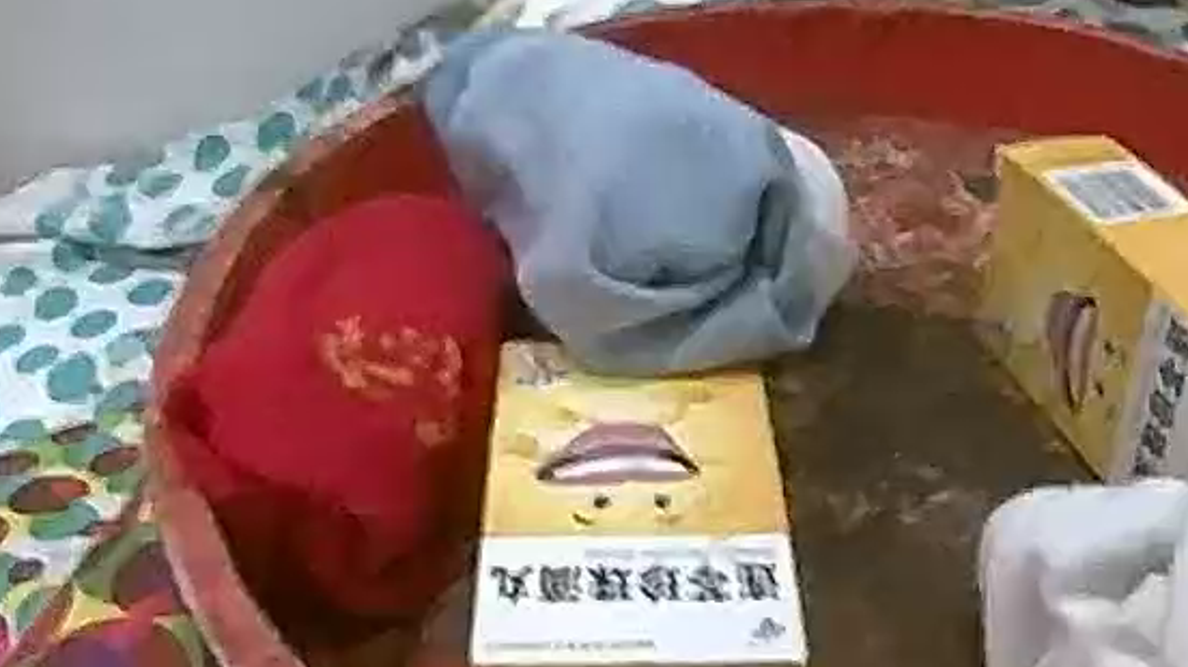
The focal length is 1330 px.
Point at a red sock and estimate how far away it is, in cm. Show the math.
Pixel: (347, 392)
Endpoints: (180, 376), (485, 431)
Apparent size = √((485 − 180)² + (431 − 376)²) = 310 px
Real size ≈ 5.5 cm
Distance = focal length × real size ÷ apparent size = 1330 × 5.5 ÷ 310 = 23.6 cm
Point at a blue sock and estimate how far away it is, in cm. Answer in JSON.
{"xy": [648, 220], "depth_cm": 23.0}
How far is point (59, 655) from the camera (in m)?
0.248
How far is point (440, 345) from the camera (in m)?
0.237
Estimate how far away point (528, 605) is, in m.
0.204
